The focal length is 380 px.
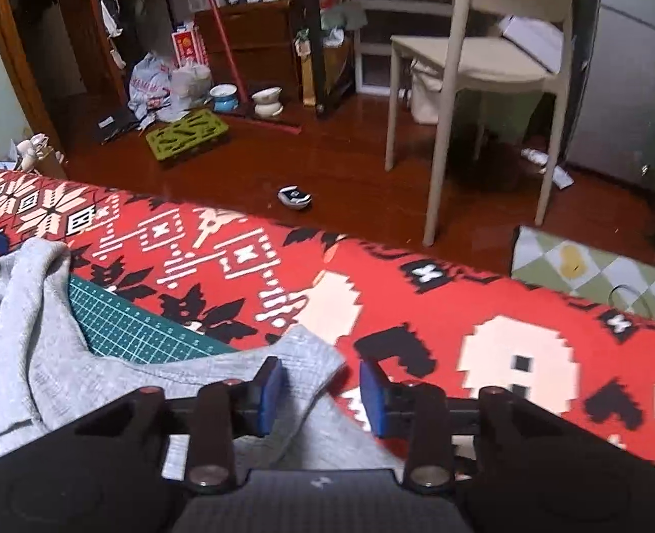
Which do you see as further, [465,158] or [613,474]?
[465,158]

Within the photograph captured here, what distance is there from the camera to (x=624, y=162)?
0.990 m

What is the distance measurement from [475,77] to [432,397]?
0.757 meters

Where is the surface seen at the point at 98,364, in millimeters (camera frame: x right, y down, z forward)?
(-127, 54, 177)

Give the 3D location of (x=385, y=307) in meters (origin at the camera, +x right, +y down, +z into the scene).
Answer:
(0.032, 0.022, 0.206)

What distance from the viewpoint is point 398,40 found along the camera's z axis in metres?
0.809

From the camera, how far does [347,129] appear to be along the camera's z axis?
1.372 meters

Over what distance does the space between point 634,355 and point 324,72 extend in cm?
141.1

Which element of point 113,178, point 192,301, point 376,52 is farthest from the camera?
point 376,52

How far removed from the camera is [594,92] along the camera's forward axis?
893 millimetres

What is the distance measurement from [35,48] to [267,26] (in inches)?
95.48

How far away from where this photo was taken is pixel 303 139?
1339mm

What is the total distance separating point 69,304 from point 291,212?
0.856 meters

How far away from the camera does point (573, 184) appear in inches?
41.69

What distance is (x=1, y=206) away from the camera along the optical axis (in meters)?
0.342

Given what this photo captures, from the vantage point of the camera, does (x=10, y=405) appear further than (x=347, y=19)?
No

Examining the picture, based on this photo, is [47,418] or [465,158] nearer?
[47,418]

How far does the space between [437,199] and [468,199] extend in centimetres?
26.0

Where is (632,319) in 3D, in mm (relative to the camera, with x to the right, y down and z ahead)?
(191, 32, 176)

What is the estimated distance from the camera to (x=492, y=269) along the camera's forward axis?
0.862 meters

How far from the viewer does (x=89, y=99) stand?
210.3 cm

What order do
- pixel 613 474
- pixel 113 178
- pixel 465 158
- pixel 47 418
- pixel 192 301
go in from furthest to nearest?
pixel 113 178, pixel 465 158, pixel 192 301, pixel 47 418, pixel 613 474

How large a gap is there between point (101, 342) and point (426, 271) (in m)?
0.205
